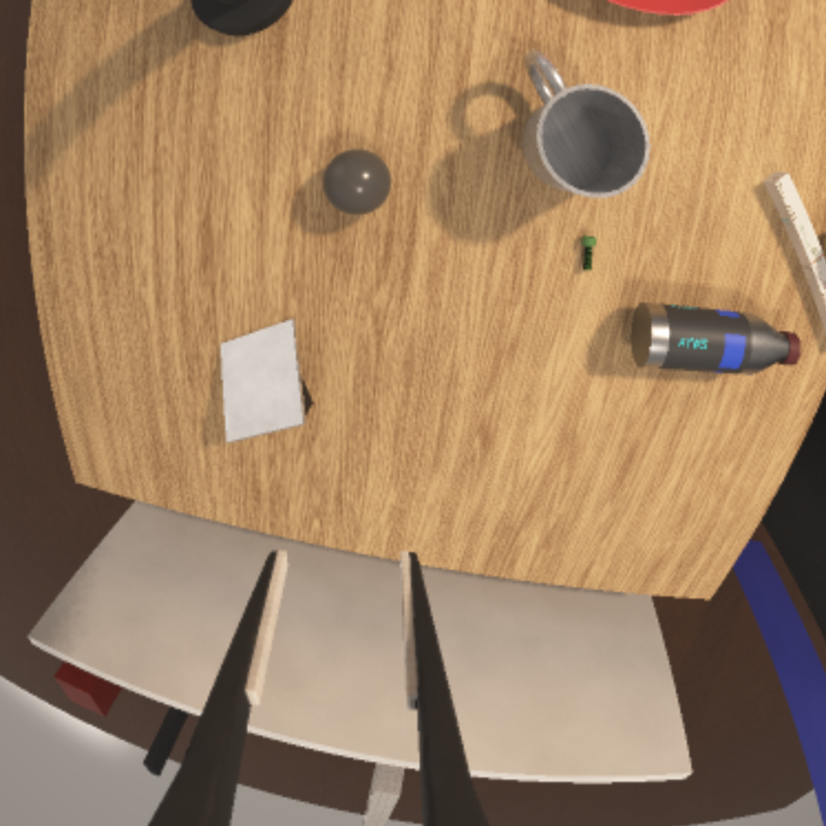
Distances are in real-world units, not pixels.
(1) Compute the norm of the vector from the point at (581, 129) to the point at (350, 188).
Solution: 7 in
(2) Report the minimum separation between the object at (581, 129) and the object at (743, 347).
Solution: 4 in
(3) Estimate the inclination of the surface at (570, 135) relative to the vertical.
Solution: 90 degrees
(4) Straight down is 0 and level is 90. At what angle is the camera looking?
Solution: 29 degrees
